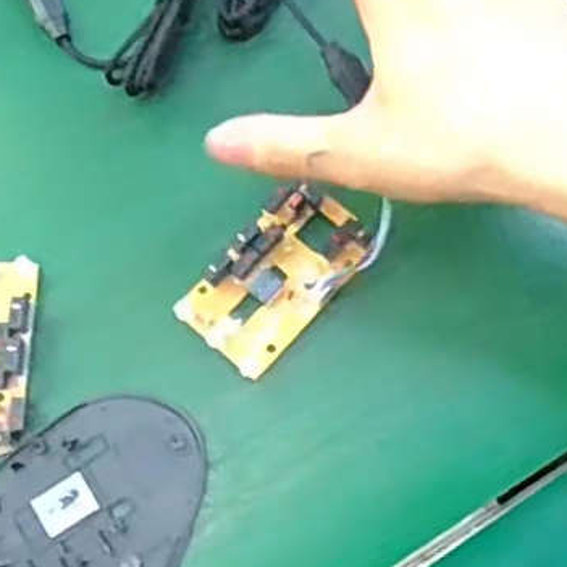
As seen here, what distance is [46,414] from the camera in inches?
14.38

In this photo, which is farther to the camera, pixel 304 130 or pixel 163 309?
pixel 163 309

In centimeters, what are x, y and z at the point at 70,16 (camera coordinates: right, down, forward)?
(-9.4, -11.8, 42.2)

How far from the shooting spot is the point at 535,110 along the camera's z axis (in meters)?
0.307

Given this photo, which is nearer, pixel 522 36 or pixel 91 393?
pixel 522 36

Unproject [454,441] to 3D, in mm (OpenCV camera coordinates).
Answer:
(67, 62, 360)

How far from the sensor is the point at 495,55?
315mm

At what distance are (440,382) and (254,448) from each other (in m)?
0.077

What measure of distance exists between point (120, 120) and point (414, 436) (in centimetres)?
18.4

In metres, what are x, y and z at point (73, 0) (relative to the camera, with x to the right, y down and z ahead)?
(-0.093, -0.126, 0.424)

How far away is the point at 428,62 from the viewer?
317 mm

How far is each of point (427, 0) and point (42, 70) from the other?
0.178 metres

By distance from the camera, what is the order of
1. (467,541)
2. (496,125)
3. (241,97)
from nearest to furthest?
(496,125) < (467,541) < (241,97)

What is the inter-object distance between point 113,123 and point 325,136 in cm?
12.2

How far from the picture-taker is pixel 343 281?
1.219 feet

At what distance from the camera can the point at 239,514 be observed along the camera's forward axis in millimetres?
354

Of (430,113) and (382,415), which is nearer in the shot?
(430,113)

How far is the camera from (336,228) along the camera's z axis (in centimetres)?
38.4

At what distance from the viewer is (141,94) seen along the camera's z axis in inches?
16.08

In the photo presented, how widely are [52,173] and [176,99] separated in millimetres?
62

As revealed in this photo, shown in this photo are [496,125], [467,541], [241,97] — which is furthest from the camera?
[241,97]

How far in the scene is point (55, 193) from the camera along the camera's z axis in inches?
15.59

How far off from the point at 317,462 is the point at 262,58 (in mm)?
179
